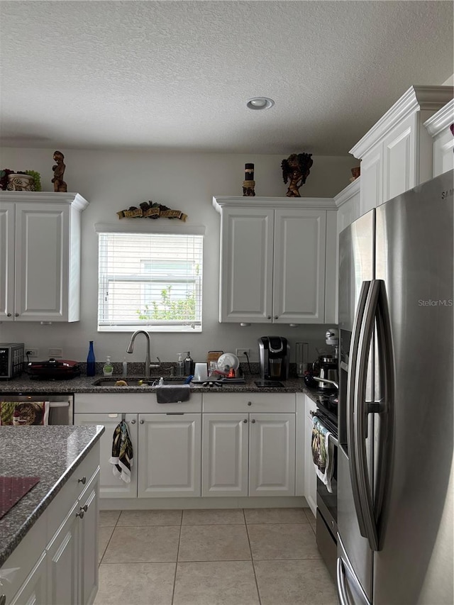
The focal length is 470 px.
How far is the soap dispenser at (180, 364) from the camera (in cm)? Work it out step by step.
Edges: (181, 353), (179, 376)
Real size ≈ 19.5 cm
Size in pixels = sqrt((181 - 179)^2 + (376 - 353)^2) = 23 px
Distance = focal length * real size / size in pixels = 470 * 19.5 / 23 = 398.5 cm
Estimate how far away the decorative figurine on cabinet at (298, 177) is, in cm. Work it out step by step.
Edges: (298, 153), (298, 197)
Real size ≈ 36.0 cm
Size in pixels = 197 - 153 = 44 px
Distance = focal length * real size / size in pixels = 470 * 36.0 / 44 = 384.5 cm
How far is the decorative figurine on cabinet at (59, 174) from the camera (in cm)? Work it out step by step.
Edges: (57, 150), (60, 192)
Real size ≈ 34.1 cm
Size in pixels = sqrt((60 - 57)^2 + (192 - 150)^2) = 42 px
Distance = focal length * real size / size in pixels = 470 * 34.1 / 42 = 381.6 cm
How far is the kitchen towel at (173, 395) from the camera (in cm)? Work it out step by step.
Edges: (155, 395), (190, 393)
Real size ≈ 25.2 cm
Size in pixels = sqrt((190 - 155)^2 + (395 - 393)^2) = 35 px
Distance = focal length * real size / size in pixels = 470 * 25.2 / 35 = 338.4 cm
